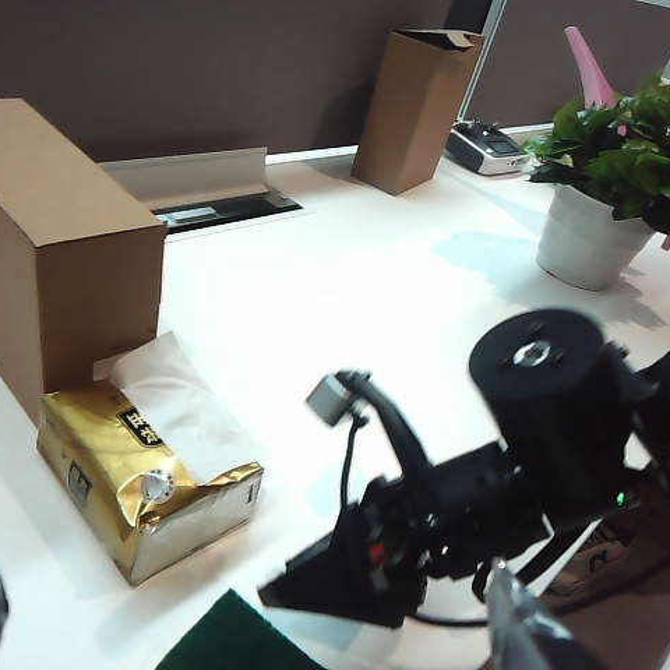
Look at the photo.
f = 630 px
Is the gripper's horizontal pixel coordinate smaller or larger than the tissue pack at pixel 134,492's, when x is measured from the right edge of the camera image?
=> smaller
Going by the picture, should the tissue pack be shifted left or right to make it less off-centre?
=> right
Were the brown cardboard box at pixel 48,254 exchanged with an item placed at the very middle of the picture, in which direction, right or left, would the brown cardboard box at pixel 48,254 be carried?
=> right
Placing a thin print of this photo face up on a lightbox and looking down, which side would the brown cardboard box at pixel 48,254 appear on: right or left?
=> left
